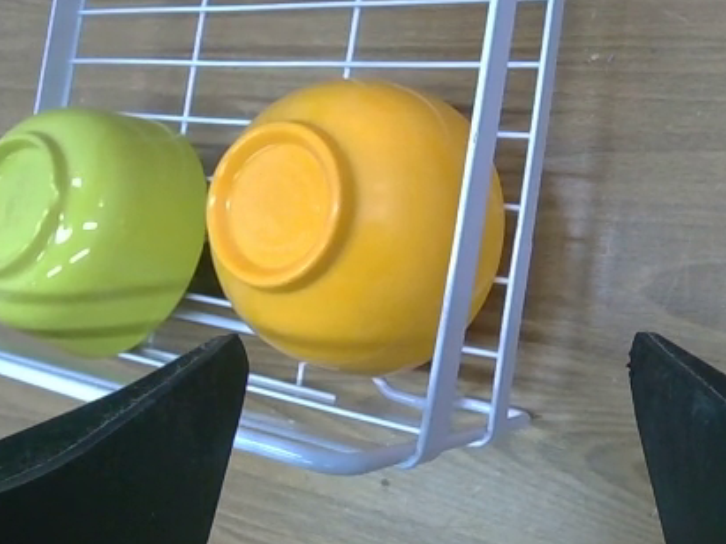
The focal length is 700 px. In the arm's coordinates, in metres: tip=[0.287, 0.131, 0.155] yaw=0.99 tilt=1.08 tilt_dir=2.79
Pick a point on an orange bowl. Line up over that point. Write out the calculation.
Orange bowl: pixel (338, 188)
Going straight down, the gripper lands at: (585, 363)
Gap right in the image ≈ -0.048 m
Gap up in the image ≈ 0.052 m
Image right, in the arm's axes = (cos(yaw), sin(yaw)) = (cos(0.99), sin(0.99)) = (0.549, 0.836)
Image up, in the arm's axes = (-sin(yaw), cos(yaw)) = (-0.836, 0.549)
Move = gap right × image right + gap up × image up = -0.048 × (0.549, 0.836) + 0.052 × (-0.836, 0.549) = (-0.070, -0.012) m
Target = tip + move = (0.287, 0.131) + (-0.070, -0.012) = (0.217, 0.119) m
Distance to move = √((-0.070)² + (-0.012)²) = 0.071 m
Lined up before the move (within 0.02 m)? 0.071 ≥ 0.02, so no
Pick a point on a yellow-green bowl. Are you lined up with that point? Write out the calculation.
Yellow-green bowl: pixel (78, 226)
Going straight down, the gripper lands at: (585, 363)
Gap right in the image ≈ -0.165 m
Gap up in the image ≈ 0.052 m
Image right, in the arm's axes = (cos(yaw), sin(yaw)) = (cos(0.99), sin(0.99)) = (0.549, 0.836)
Image up, in the arm's axes = (-sin(yaw), cos(yaw)) = (-0.836, 0.549)
Move = gap right × image right + gap up × image up = -0.165 × (0.549, 0.836) + 0.052 × (-0.836, 0.549) = (-0.134, -0.109) m
Target = tip + move = (0.287, 0.131) + (-0.134, -0.109) = (0.153, 0.022) m
Distance to move = √((-0.134)² + (-0.109)²) = 0.173 m
Lined up (within 0.02 m)? 0.173 ≥ 0.02, so no
